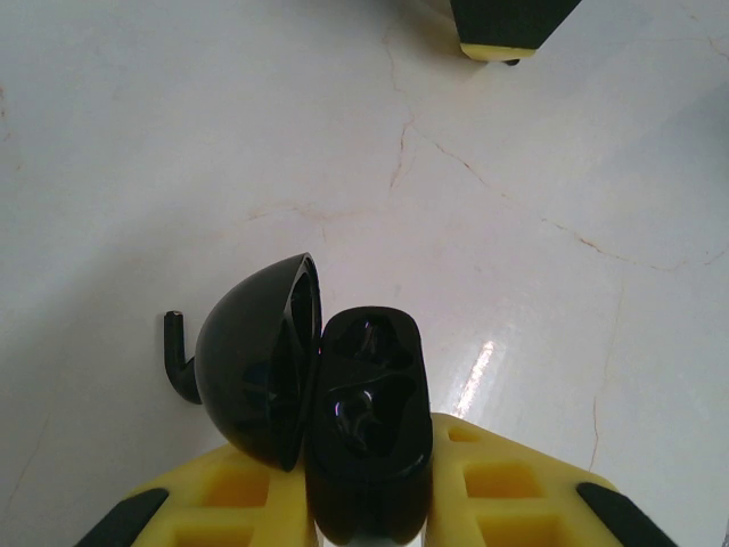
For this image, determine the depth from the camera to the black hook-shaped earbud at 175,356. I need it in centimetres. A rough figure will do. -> 15 cm
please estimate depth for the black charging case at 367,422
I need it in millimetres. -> 74 mm
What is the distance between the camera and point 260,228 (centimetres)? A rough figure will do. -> 17 cm
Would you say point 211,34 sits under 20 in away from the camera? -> Yes
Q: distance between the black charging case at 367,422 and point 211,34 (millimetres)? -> 187 mm
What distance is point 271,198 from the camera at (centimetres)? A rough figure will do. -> 18 cm
